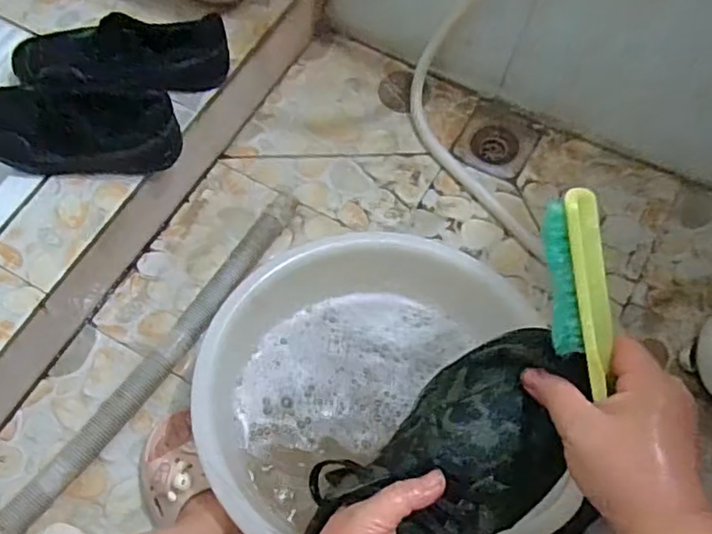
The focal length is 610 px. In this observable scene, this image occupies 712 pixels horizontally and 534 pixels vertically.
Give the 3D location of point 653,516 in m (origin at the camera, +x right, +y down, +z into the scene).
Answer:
(0.145, 0.126, 0.309)

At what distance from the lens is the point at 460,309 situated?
0.708 metres

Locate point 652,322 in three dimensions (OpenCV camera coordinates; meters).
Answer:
(0.370, 0.081, 0.835)

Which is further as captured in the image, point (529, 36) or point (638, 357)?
point (529, 36)

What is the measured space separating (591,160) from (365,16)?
1.284 feet

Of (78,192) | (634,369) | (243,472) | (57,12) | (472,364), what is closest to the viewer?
(634,369)

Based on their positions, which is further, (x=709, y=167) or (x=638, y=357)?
(x=709, y=167)

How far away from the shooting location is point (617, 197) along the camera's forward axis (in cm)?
93.7

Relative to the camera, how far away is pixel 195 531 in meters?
0.513

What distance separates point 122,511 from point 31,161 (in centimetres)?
42.6

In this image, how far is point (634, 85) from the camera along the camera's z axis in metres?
0.892

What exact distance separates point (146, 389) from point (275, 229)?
0.866ft

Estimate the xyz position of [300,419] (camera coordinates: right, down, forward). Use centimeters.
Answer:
(-6.2, 16.7, 64.1)

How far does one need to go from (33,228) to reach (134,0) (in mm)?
367

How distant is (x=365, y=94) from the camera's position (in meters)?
0.960

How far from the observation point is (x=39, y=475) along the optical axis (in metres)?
0.609

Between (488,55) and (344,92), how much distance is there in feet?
0.658

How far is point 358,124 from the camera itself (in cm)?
93.2

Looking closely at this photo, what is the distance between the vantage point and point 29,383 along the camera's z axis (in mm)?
676

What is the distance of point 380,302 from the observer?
0.727 metres

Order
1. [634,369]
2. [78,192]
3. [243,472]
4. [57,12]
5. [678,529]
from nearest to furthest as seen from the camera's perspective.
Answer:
[678,529] → [634,369] → [243,472] → [78,192] → [57,12]

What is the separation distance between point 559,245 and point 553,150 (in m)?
0.643

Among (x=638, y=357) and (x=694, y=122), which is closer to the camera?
(x=638, y=357)
